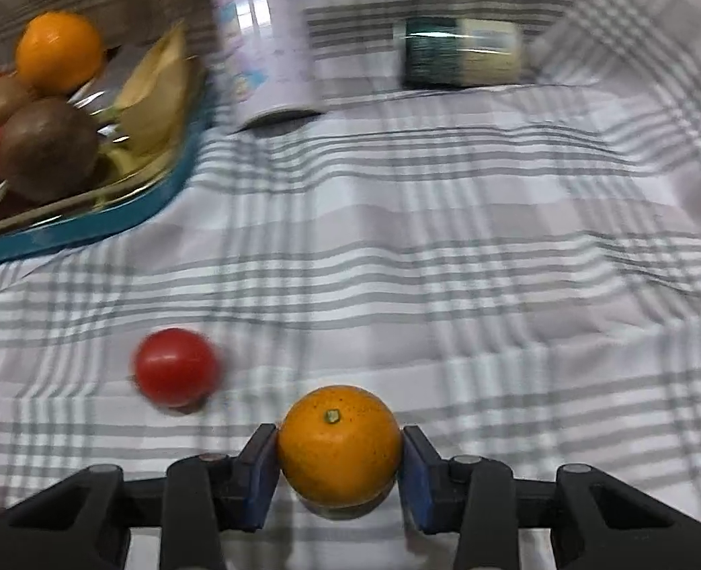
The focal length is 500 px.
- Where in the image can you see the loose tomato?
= (x=176, y=368)
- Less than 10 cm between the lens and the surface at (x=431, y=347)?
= Nope.
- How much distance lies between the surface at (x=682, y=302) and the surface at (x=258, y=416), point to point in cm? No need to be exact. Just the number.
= 19
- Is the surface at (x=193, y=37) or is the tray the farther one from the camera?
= surface at (x=193, y=37)
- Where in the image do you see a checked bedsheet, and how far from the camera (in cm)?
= (x=531, y=277), 23 cm
